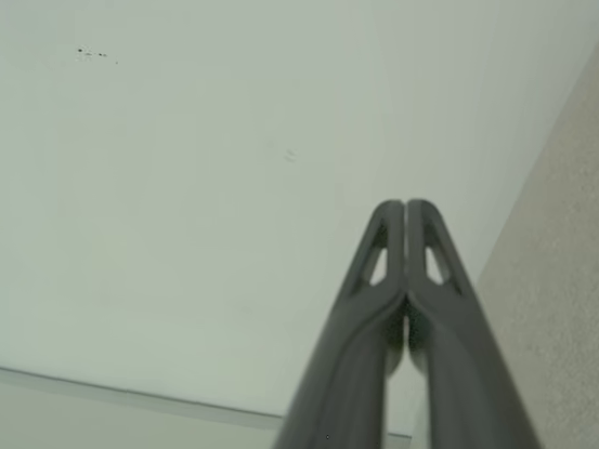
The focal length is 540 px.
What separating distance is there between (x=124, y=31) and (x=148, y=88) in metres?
0.072

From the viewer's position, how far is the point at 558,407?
295 millimetres

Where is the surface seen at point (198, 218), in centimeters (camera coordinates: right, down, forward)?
(-14.2, -1.2, 81.0)

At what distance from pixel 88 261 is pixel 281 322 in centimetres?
31.1

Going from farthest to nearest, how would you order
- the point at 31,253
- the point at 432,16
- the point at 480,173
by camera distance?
the point at 31,253 > the point at 480,173 > the point at 432,16

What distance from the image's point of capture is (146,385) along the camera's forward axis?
1018mm

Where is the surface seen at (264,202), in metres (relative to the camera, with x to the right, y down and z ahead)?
(-0.047, -0.032, 0.771)

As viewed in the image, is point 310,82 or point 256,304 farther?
point 256,304

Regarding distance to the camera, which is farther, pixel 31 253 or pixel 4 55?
pixel 31 253

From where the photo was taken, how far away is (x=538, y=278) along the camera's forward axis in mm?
360

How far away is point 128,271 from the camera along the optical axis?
86.3 cm

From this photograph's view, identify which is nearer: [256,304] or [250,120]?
[250,120]

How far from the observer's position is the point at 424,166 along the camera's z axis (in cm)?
67.3

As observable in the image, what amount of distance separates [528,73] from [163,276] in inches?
23.89

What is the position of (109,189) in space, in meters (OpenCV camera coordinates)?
(-0.260, -0.051, 0.797)

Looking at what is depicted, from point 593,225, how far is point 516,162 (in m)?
0.373

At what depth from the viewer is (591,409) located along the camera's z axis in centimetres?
25.8

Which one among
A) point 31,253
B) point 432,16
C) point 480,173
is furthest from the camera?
point 31,253

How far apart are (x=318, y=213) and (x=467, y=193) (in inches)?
8.35

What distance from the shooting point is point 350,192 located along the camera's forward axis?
0.728 meters

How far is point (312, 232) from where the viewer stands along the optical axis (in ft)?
2.593

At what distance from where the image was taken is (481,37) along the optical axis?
0.546 meters

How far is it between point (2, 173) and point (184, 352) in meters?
0.396
